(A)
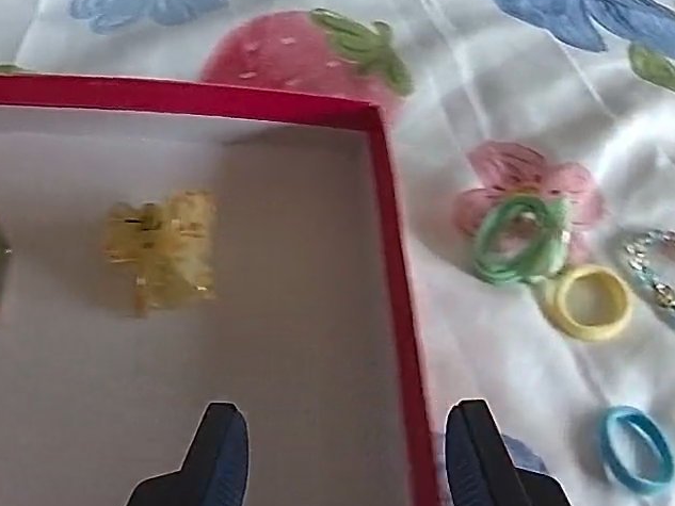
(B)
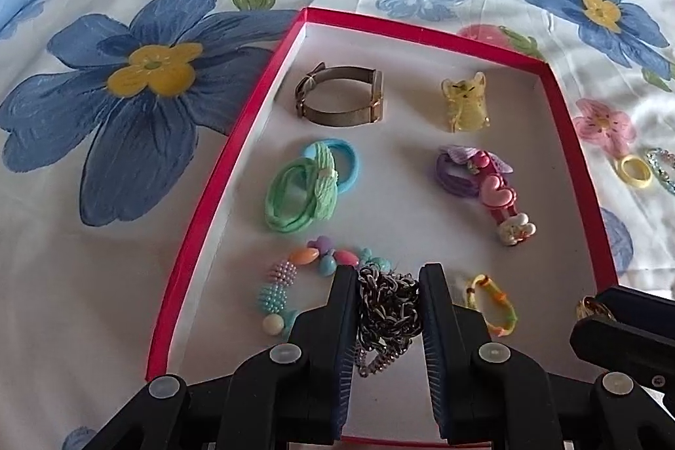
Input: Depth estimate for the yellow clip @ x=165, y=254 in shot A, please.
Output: Roughly 203 mm
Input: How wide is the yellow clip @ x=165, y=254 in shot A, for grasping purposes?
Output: Roughly 34 mm
